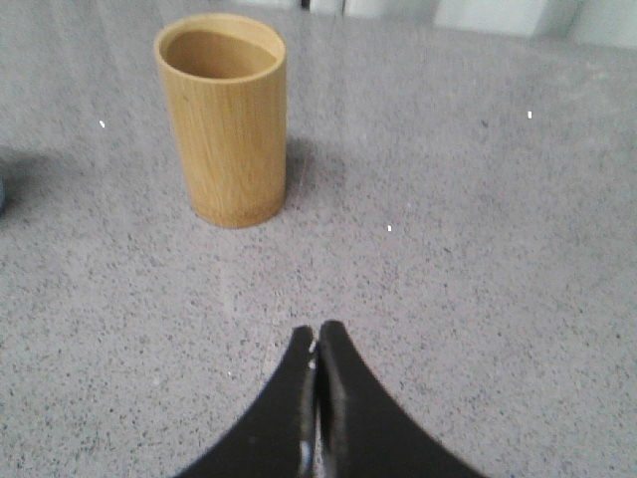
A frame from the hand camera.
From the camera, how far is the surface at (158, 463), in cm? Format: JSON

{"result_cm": 26.8}

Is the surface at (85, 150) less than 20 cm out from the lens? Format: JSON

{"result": false}

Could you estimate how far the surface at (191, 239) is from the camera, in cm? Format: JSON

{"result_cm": 37.1}

